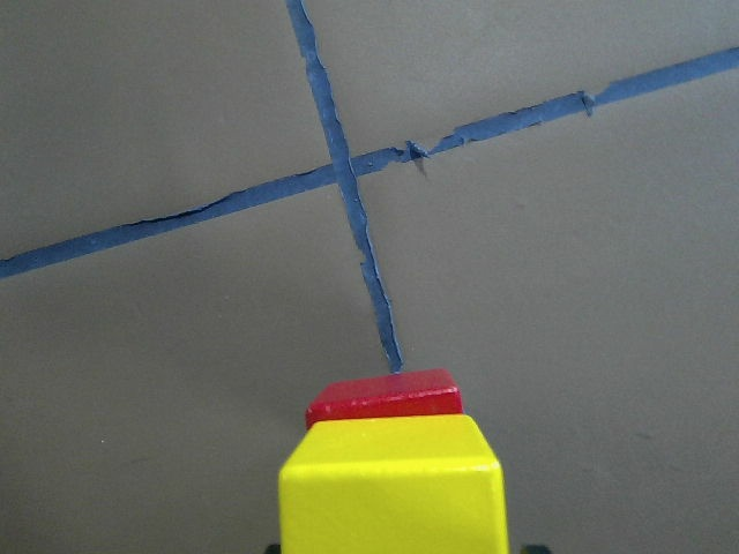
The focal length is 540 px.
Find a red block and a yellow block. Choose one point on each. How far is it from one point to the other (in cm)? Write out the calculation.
Red block: pixel (430, 391), depth ≈ 17.1 cm
Yellow block: pixel (388, 485), depth ≈ 12.0 cm
Difference in the image plane ≈ 1.8 cm
Depth difference = 17.1 − 12.0 = 5.1 cm
Total distance = √(difference in the image plane² + depth difference²) = √(1.8² + 5.1²) = 5.4 cm
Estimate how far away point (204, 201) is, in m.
0.277
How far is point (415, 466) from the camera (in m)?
0.121
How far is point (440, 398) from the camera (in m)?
0.170
